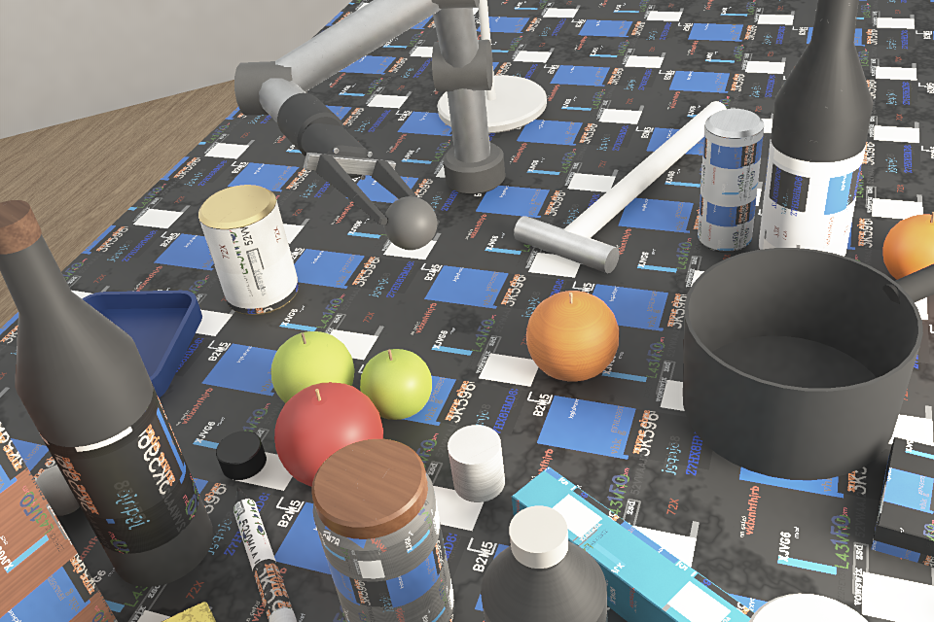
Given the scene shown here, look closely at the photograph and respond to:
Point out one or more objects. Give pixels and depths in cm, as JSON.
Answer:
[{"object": "jar", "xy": [382, 535], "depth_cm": 54.3}]

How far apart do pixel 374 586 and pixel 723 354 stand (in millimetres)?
394

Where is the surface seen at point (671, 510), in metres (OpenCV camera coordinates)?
(0.151, 0.148, 0.696)

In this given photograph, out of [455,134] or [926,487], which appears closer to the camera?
[926,487]

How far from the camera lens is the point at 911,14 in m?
1.321

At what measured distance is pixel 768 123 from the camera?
1.123m

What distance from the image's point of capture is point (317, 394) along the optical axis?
0.709 metres

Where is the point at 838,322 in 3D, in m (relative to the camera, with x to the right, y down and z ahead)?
(0.312, 0.009, 0.791)

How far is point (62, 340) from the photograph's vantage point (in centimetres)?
56.5

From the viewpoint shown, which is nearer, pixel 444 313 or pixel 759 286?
pixel 759 286

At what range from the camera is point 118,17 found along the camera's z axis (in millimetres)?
2923

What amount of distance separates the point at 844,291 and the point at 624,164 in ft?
1.219

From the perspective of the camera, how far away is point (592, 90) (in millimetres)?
1237

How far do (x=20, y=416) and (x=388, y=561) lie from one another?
46.8cm

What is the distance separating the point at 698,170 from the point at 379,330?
1.375 ft

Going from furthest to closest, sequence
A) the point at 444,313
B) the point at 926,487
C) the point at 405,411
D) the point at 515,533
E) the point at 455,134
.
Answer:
1. the point at 455,134
2. the point at 444,313
3. the point at 405,411
4. the point at 926,487
5. the point at 515,533

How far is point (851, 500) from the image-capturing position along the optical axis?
2.254 ft

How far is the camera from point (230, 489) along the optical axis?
0.757 meters
